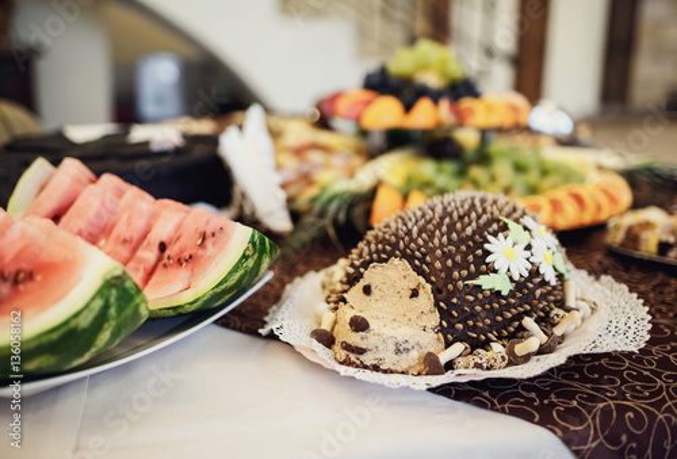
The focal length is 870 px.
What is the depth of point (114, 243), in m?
0.781
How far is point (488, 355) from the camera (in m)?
0.709
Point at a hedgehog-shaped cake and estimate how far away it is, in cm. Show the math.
Position in the image: (450, 289)
Endpoints: (312, 335), (563, 270)
Size in pixels = sqrt((563 - 312)**2 + (335 - 270)**2) = 259 px
Actual size ~ 22.0 cm
Depth = focal length * actual size / size in pixels = 870 * 22.0 / 259 = 73.9 cm
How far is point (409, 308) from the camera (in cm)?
72.0
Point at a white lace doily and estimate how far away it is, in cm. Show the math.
Position in the image: (588, 337)
Endpoints: (263, 332), (650, 326)
Size in pixels = sqrt((650 - 263)**2 + (332 - 326)**2) = 387 px
Actual size ~ 34.9 cm
Depth = focal length * actual size / size in pixels = 870 * 34.9 / 387 = 78.5 cm
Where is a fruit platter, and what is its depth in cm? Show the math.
Position in the image: (424, 96)
Endpoints: (324, 99), (530, 104)
Size in pixels = sqrt((530 - 324)**2 + (104 - 99)**2) = 206 px
Actual size ~ 32.6 cm
Depth = focal length * actual size / size in pixels = 870 * 32.6 / 206 = 137.7 cm
